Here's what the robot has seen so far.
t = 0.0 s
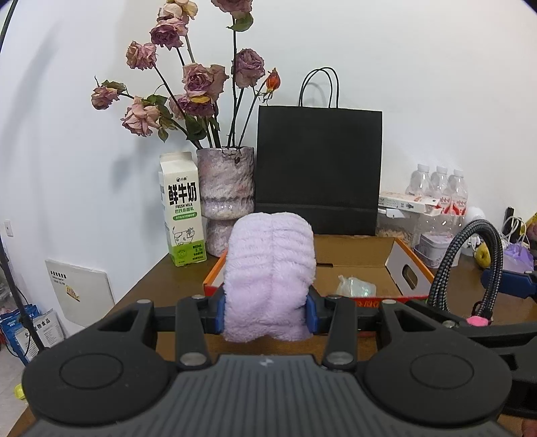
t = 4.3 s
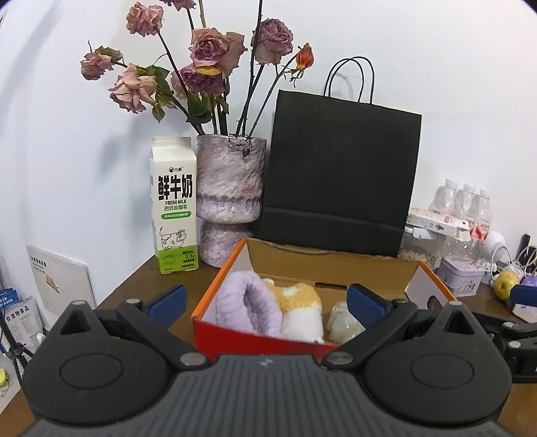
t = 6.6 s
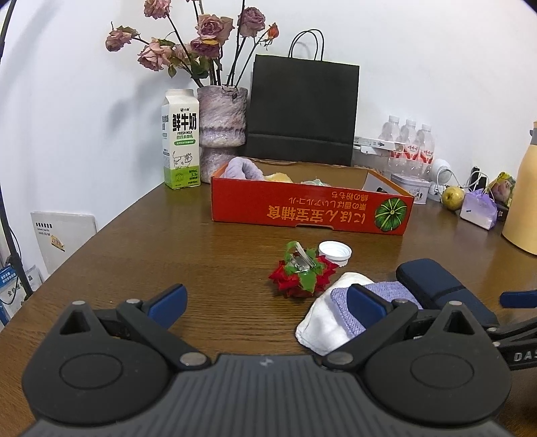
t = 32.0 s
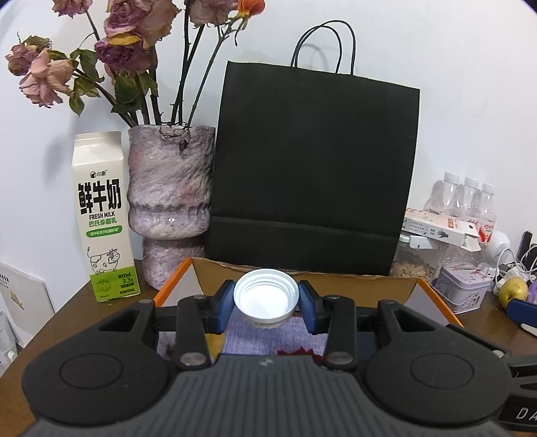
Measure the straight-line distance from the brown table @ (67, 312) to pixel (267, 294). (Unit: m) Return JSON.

{"value_m": 0.317}

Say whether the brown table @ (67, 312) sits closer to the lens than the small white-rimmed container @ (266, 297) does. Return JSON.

{"value": false}

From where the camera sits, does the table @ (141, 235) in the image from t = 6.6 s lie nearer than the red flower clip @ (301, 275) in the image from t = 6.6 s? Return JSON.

{"value": false}

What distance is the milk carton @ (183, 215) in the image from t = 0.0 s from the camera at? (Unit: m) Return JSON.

{"value_m": 0.485}

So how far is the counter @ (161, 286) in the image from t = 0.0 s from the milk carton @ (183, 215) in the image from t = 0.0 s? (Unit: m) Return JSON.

{"value_m": 0.147}

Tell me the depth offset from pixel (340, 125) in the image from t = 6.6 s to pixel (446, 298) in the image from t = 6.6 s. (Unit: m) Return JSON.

{"value_m": -0.352}

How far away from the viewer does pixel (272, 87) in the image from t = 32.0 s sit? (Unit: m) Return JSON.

{"value_m": 0.267}

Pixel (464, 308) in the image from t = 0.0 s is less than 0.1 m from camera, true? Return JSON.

{"value": false}

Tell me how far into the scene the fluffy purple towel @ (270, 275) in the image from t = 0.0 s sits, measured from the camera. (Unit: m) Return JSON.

{"value_m": 0.124}

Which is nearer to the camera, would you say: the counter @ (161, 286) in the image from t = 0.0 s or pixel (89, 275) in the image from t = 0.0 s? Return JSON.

{"value": "counter @ (161, 286) in the image from t = 0.0 s"}

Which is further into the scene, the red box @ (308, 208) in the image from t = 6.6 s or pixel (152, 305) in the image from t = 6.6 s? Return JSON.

{"value": "red box @ (308, 208) in the image from t = 6.6 s"}

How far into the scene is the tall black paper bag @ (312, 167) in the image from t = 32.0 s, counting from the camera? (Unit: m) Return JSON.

{"value_m": 0.291}

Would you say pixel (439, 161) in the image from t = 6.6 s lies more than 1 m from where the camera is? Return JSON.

{"value": false}

